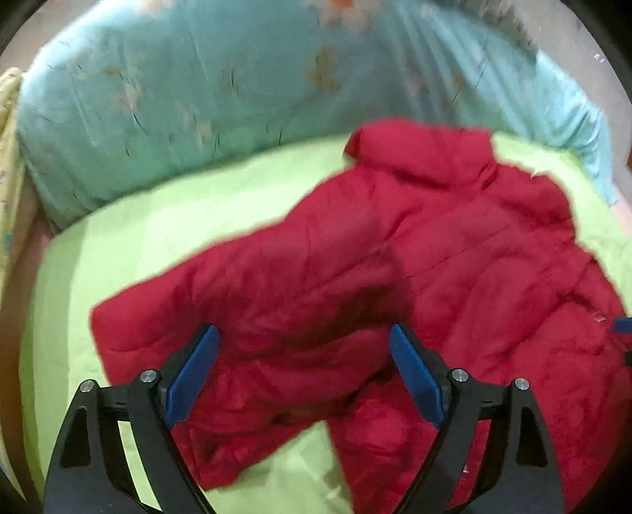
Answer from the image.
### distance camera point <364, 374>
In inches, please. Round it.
5 in

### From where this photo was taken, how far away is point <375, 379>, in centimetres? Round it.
16 cm

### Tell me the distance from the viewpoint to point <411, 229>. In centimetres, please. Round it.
21 cm

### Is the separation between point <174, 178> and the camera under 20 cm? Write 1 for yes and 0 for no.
0

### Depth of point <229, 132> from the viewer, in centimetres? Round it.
30 cm

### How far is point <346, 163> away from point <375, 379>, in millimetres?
266 mm

